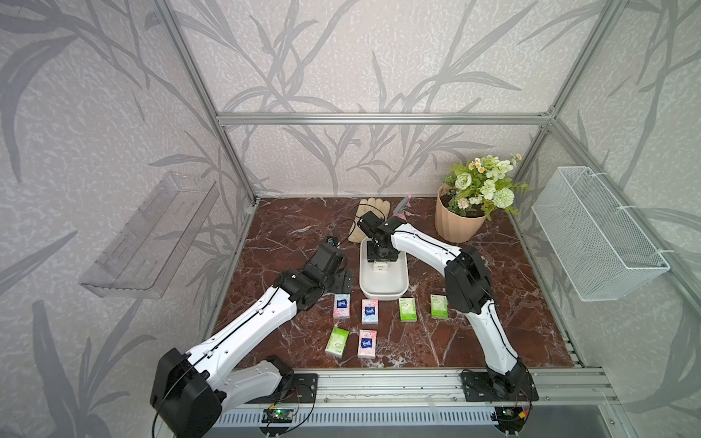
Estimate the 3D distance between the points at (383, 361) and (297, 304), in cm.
41.3
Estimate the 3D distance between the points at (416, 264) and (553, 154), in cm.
64.3
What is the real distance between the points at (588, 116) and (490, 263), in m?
0.561
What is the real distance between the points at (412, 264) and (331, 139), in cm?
57.3
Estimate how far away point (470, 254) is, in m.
0.583
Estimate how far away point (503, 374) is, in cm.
63.9
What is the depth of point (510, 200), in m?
0.839
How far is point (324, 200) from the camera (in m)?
1.223
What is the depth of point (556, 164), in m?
0.972
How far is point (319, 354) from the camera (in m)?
0.808
